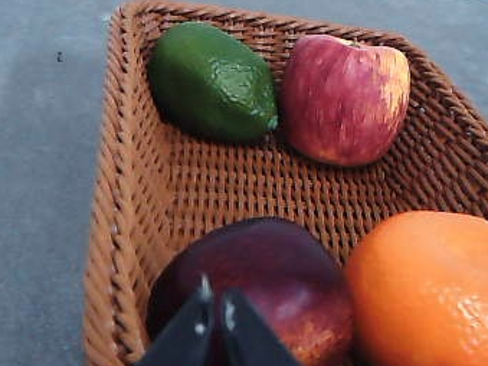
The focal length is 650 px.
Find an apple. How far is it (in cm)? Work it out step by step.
Pixel: (346, 98)
Opposite edges: (281, 90), (405, 114)
Apparent span = sqrt((405 - 281)**2 + (114 - 90)**2) = 126 px
True span ~ 6.8 cm
Distance = focal length * true span / apparent span = 650 * 6.8 / 126 = 35.1 cm
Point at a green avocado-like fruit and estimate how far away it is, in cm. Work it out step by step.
Pixel: (210, 79)
Opposite edges: (153, 49), (276, 127)
Apparent span = sqrt((276 - 153)**2 + (127 - 49)**2) = 146 px
True span ~ 8.1 cm
Distance = focal length * true span / apparent span = 650 * 8.1 / 146 = 36.1 cm
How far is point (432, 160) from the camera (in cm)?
35.4
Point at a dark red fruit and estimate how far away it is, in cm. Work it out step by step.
Pixel: (265, 283)
Opposite edges: (164, 268), (350, 309)
Apparent span = sqrt((350 - 164)**2 + (309 - 268)**2) = 190 px
True span ~ 6.3 cm
Distance = focal length * true span / apparent span = 650 * 6.3 / 190 = 21.6 cm
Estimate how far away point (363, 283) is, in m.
0.234
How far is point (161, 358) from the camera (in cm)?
9.8
